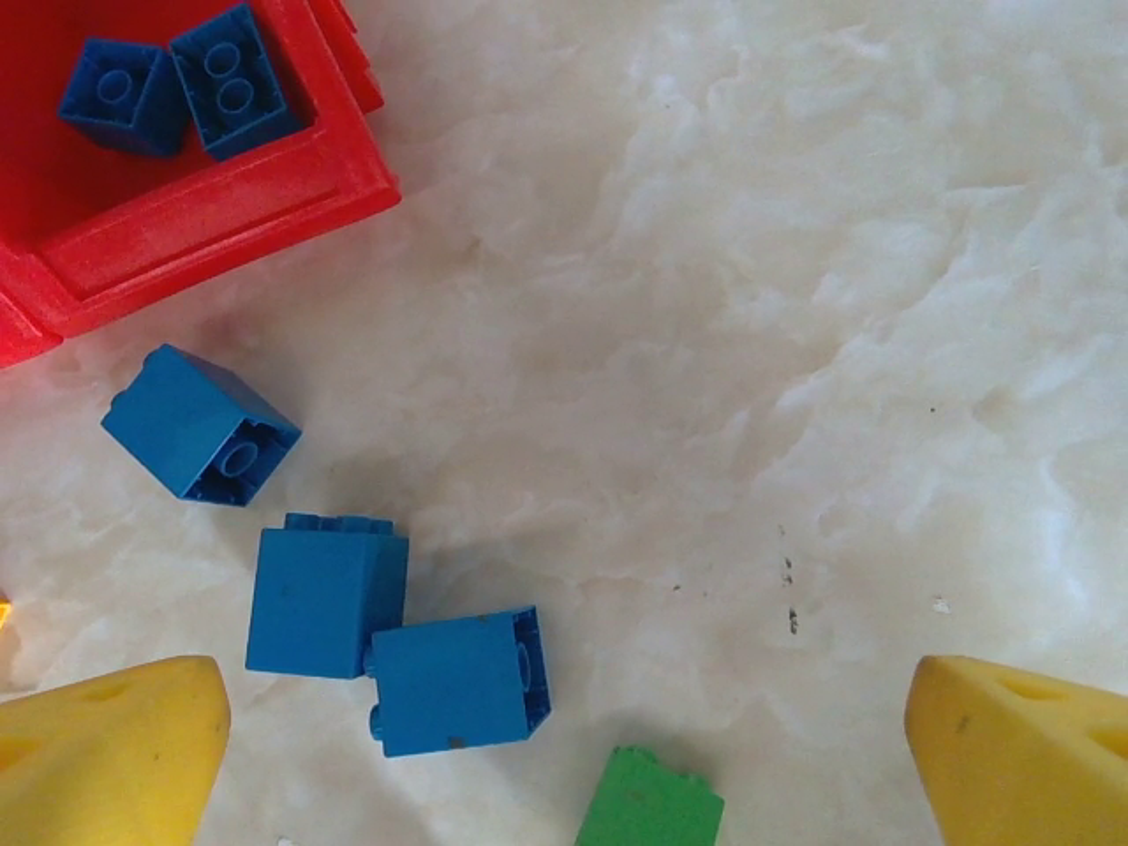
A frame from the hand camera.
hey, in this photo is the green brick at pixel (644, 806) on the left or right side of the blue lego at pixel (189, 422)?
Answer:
right
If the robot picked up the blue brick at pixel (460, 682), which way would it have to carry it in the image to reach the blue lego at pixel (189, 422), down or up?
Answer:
up
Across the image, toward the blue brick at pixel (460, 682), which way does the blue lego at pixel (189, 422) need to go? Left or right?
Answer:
right
